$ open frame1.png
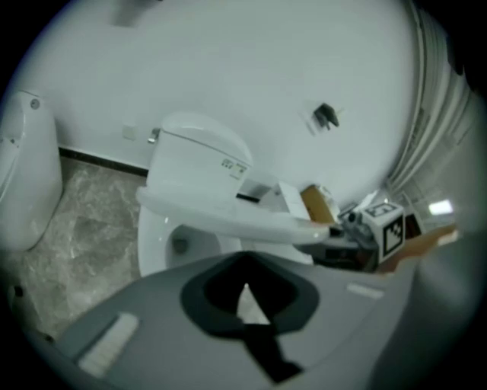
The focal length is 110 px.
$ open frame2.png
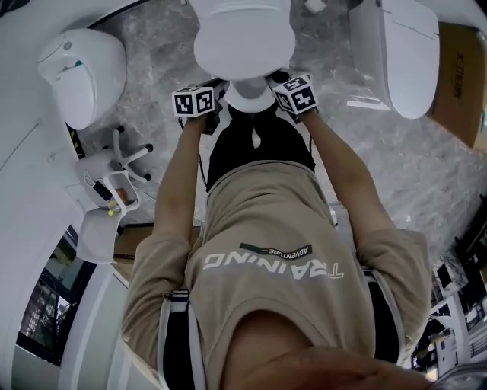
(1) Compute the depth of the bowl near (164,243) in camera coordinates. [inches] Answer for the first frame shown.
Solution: Close to 10.3 inches.
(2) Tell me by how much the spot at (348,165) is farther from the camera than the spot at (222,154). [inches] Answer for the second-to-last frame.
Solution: The spot at (348,165) sits 28.5 inches further back.
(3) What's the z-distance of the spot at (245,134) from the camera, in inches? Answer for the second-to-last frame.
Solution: 25.7 inches or so.
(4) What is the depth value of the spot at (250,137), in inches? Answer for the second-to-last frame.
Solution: Its depth is about 26.5 inches.
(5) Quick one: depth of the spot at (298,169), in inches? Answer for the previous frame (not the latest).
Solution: 41.1 inches from the camera.
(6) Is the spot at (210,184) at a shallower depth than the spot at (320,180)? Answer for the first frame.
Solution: yes
